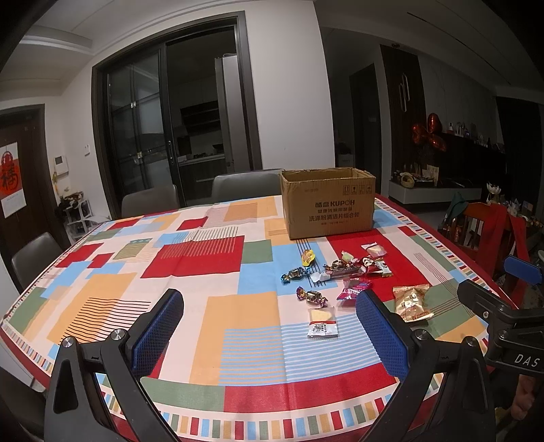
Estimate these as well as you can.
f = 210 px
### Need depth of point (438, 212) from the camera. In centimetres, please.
221.6 cm.

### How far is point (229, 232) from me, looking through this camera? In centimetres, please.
61.3 cm.

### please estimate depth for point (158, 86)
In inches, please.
51.2 in.

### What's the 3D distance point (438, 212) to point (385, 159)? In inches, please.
42.4 in.

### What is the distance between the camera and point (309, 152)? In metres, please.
1.543 m.

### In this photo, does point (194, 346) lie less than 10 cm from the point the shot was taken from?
No.

